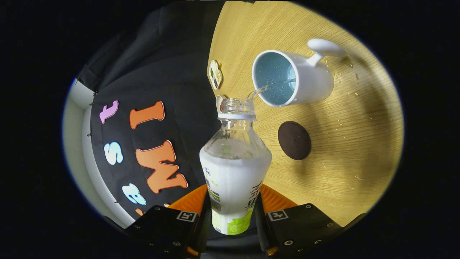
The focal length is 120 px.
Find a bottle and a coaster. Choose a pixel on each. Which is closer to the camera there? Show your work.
Bottle: at (235, 169), depth ≈ 7.8 cm
Coaster: at (294, 140), depth ≈ 24.6 cm
Depths: 7.8 < 24.6
Closer: bottle
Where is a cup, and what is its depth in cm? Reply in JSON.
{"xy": [293, 77], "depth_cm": 15.6}
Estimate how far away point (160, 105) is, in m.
0.655
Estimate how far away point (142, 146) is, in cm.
58.8
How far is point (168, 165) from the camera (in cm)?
61.5
